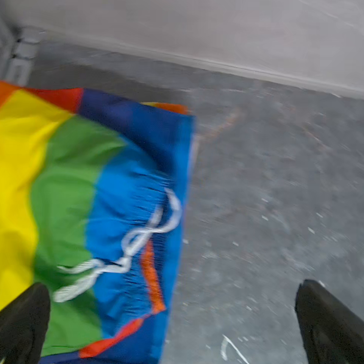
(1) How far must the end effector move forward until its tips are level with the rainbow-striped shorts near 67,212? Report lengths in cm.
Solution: Around 14.3 cm to go.
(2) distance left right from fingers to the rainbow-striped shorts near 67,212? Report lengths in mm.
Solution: Looks like 104 mm to the left.
